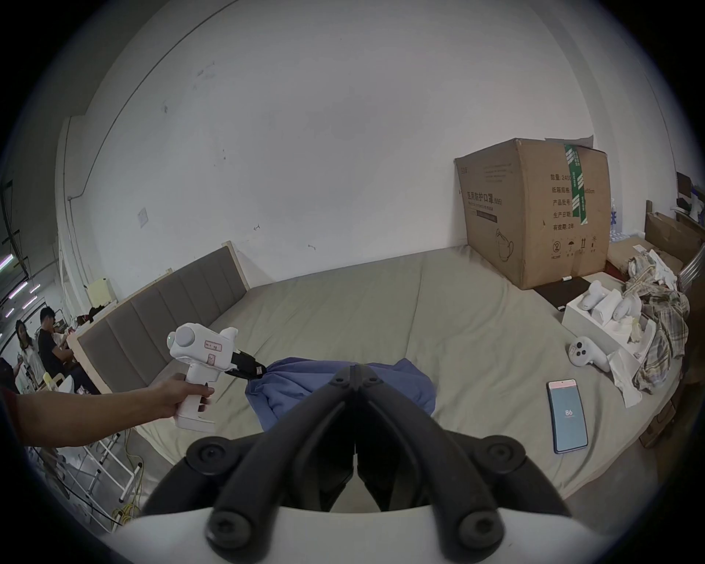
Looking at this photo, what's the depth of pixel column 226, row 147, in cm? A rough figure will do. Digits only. 102
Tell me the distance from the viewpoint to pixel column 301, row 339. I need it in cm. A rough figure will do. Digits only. 66
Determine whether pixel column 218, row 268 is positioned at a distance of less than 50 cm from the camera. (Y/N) N
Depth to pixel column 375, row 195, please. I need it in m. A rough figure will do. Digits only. 1.07
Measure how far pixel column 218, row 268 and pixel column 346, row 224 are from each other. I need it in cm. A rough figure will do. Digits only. 85
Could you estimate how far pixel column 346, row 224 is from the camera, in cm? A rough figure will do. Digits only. 116
